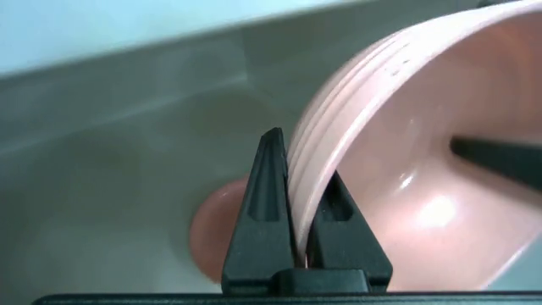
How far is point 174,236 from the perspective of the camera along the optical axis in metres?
0.36

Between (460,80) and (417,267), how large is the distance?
10.8 cm

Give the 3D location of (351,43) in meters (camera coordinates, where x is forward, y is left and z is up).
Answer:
(0.396, -0.117, 0.161)

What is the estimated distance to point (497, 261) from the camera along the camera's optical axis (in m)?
0.16

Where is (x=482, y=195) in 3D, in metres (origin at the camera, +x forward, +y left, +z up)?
(0.166, -0.129, -0.025)

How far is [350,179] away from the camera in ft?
0.51

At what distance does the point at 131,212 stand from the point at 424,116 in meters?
0.38

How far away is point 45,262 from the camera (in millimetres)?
329

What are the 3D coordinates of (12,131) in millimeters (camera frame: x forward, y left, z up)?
(478, 457, 41)

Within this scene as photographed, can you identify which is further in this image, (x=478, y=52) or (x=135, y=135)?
(x=135, y=135)

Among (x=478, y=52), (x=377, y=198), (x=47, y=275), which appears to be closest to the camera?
(x=478, y=52)

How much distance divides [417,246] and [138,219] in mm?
345

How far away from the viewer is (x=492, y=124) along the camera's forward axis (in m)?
0.15

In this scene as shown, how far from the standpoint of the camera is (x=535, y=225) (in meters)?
0.15

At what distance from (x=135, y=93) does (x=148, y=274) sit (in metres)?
0.39

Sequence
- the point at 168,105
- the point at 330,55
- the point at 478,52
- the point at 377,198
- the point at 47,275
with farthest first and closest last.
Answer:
1. the point at 168,105
2. the point at 330,55
3. the point at 47,275
4. the point at 377,198
5. the point at 478,52

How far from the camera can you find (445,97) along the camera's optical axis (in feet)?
0.49

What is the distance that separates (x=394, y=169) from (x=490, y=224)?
0.212 feet

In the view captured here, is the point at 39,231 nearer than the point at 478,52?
No

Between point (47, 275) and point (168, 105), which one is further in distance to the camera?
point (168, 105)

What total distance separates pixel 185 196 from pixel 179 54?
1.047 feet

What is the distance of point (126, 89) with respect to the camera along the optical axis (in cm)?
55.4

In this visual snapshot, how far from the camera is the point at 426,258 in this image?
0.16 metres
